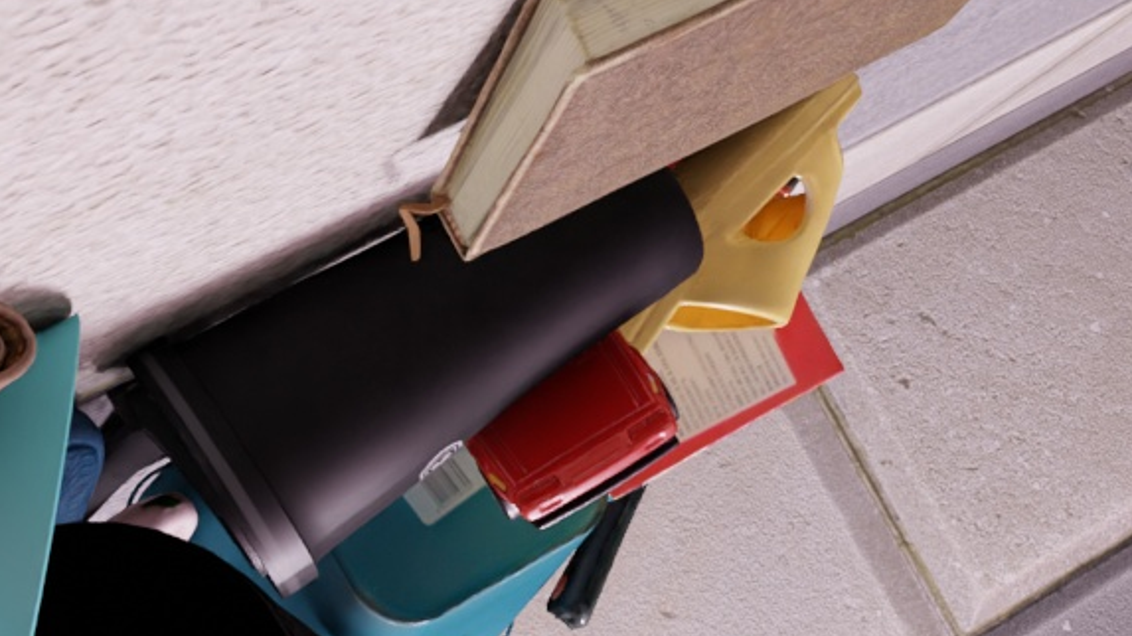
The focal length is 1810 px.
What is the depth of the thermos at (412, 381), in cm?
69.0
